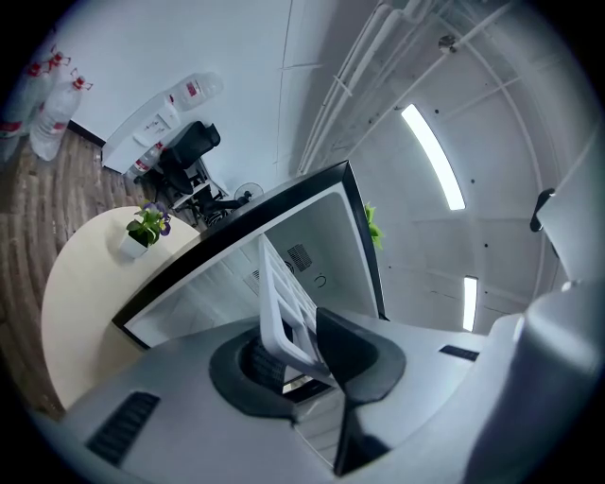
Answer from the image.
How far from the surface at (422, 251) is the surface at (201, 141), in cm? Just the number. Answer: 483.8
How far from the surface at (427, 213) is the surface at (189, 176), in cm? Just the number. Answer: 430.9
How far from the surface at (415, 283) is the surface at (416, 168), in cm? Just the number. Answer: 340.5
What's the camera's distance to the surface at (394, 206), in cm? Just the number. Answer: 309.1
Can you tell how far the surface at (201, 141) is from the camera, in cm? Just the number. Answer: 139.0
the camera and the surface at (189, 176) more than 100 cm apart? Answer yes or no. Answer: yes
